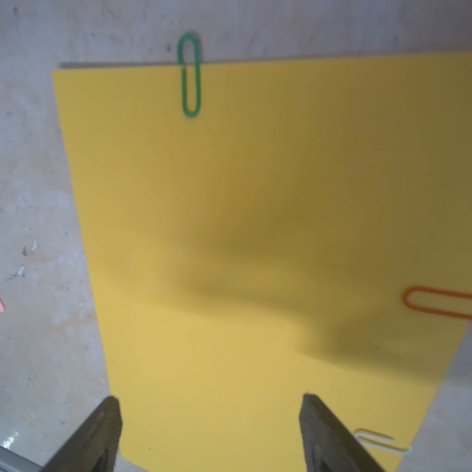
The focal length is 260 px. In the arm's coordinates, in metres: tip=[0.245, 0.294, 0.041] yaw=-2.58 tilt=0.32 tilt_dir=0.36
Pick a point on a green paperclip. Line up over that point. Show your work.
Green paperclip: at (189, 78)
Where the gripper would land: (233, 348)
Gap right in the picture ≈ -0.017 m
Gap up in the picture ≈ 0.098 m
Picture right, in the arm's axes = (cos(yaw), sin(yaw)) = (cos(-2.58), sin(-2.58)) = (-0.846, -0.533)
Picture up, in the arm's axes = (-sin(yaw), cos(yaw)) = (0.533, -0.846)
Move = gap right × picture right + gap up × picture up = -0.017 × (-0.846, -0.533) + 0.098 × (0.533, -0.846) = (0.067, -0.074) m
New position = tip + move = (0.245, 0.294) + (0.067, -0.074) = (0.312, 0.220) m
Distance to move = √(0.067² + (-0.074)²) = 0.100 m
Lined up before moving (within 0.02 m)? 0.100 ≥ 0.02, so no
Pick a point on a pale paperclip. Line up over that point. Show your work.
Pale paperclip: at (373, 439)
Where the gripper would land: (233, 348)
Gap right in the picture ≈ 0.064 m
Gap up in the picture ≈ -0.031 m
Picture right, in the arm's axes = (cos(yaw), sin(yaw)) = (cos(-2.58), sin(-2.58)) = (-0.846, -0.533)
Picture up, in the arm's axes = (-sin(yaw), cos(yaw)) = (0.533, -0.846)
Move = gap right × picture right + gap up × picture up = 0.064 × (-0.846, -0.533) + (-0.031) × (0.533, -0.846) = (-0.071, -0.008) m
New position = tip + move = (0.245, 0.294) + (-0.071, -0.008) = (0.174, 0.286) m
Distance to move = √((-0.071)² + (-0.008)²) = 0.071 m
Lined up before moving (within 0.02 m)? 0.071 ≥ 0.02, so no
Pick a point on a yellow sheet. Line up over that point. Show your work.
Yellow sheet: at (248, 205)
Where the gripper would land: (233, 348)
Gap right in the picture ≈ 0.003 m
Gap up in the picture ≈ 0.062 m
Picture right, in the arm's axes = (cos(yaw), sin(yaw)) = (cos(-2.58), sin(-2.58)) = (-0.846, -0.533)
Picture up, in the arm's axes = (-sin(yaw), cos(yaw)) = (0.533, -0.846)
Move = gap right × picture right + gap up × picture up = 0.003 × (-0.846, -0.533) + 0.062 × (0.533, -0.846) = (0.031, -0.054) m
New position = tip + move = (0.245, 0.294) + (0.031, -0.054) = (0.276, 0.240) m
Distance to move = √(0.031² + (-0.054)²) = 0.062 m
Lined up before moving (within 0.02 m)? 0.062 ≥ 0.02, so no
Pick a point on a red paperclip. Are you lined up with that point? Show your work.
Red paperclip: at (456, 305)
Where the gripper would land: (233, 348)
Gap right in the picture ≈ 0.073 m
Gap up in the picture ≈ 0.037 m
Picture right, in the arm's axes = (cos(yaw), sin(yaw)) = (cos(-2.58), sin(-2.58)) = (-0.846, -0.533)
Picture up, in the arm's axes = (-sin(yaw), cos(yaw)) = (0.533, -0.846)
Move = gap right × picture right + gap up × picture up = 0.073 × (-0.846, -0.533) + 0.037 × (0.533, -0.846) = (-0.042, -0.070) m
New position = tip + move = (0.245, 0.294) + (-0.042, -0.070) = (0.203, 0.224) m
Distance to move = √((-0.042)² + (-0.070)²) = 0.082 m
Lined up (within 0.02 m)? 0.082 ≥ 0.02, so no
